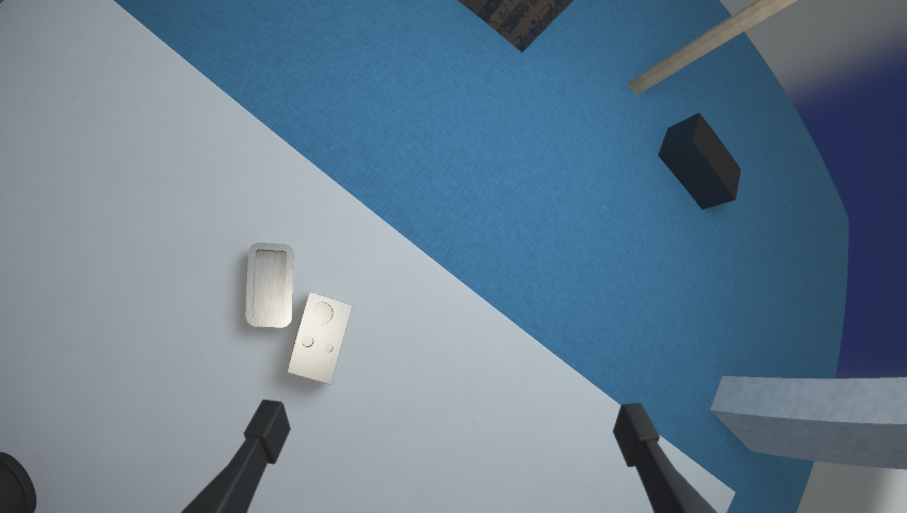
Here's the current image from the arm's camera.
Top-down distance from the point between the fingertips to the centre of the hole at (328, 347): 13 mm
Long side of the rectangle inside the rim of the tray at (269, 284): 74 mm
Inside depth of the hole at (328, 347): 7 mm
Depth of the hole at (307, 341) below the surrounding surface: 18 mm
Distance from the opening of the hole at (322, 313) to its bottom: 9 mm
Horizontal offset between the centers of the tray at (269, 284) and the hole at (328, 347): 91 mm
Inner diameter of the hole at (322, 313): 23 mm
